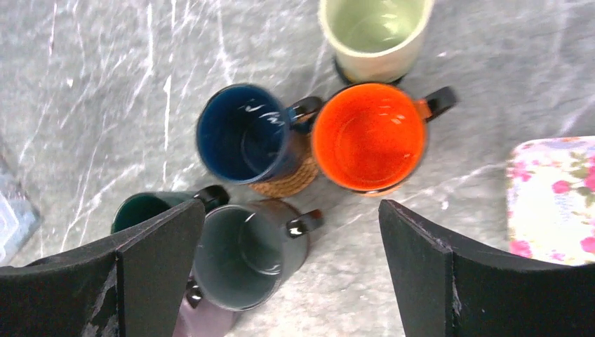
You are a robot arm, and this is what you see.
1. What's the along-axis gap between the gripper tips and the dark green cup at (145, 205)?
It's 8.5 cm.
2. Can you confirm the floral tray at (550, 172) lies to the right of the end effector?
yes
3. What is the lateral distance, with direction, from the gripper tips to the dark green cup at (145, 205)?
Roughly 15.3 cm left for the dark green cup at (145, 205).
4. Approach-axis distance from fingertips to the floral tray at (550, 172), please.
9.3 cm from the fingertips.
